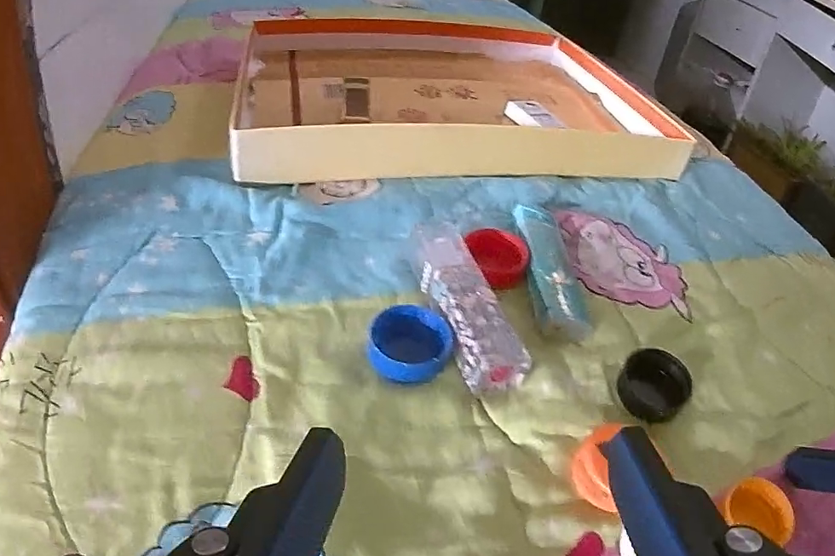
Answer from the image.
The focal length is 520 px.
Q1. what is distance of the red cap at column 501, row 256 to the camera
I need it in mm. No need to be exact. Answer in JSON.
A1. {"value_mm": 245}

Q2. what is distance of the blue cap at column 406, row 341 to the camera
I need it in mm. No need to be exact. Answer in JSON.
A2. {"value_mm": 198}

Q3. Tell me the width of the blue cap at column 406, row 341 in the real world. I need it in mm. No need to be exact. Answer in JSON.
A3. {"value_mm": 31}

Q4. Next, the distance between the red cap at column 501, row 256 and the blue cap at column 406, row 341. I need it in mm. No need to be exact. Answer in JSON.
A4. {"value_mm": 71}

